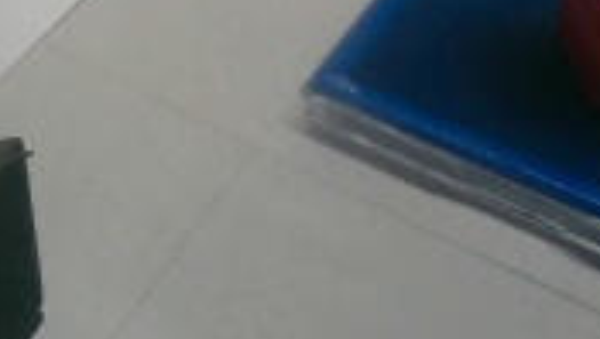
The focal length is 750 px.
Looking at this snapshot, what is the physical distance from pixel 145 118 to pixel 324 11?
0.226 feet

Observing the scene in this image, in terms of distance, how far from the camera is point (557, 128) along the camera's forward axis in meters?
0.19

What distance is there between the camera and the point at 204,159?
22.7 cm

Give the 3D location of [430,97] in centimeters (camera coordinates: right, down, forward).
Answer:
(3.7, -2.0, 20.6)

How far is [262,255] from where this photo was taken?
207mm

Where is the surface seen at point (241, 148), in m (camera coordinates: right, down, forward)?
(-0.017, -0.007, 0.227)

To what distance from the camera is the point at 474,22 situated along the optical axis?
0.716 feet

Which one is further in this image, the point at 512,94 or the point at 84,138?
the point at 84,138

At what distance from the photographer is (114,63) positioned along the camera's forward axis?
25.4 cm

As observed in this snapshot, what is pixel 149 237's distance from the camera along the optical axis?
0.709 feet

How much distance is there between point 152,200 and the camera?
22.2cm

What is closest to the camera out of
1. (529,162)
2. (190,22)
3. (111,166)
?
(529,162)

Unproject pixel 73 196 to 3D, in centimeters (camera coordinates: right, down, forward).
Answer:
(-6.7, 0.8, 22.7)

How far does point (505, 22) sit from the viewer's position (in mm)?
216

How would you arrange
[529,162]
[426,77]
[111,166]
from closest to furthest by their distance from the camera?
[529,162], [426,77], [111,166]

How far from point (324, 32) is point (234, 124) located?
0.04m

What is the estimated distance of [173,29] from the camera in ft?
0.84

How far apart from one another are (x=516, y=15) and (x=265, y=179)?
0.09 meters

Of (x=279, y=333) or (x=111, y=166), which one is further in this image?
(x=111, y=166)

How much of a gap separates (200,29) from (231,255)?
8.7 centimetres

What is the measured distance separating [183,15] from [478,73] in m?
0.11

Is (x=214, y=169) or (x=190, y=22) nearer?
(x=214, y=169)

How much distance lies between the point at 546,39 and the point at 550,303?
0.248 ft
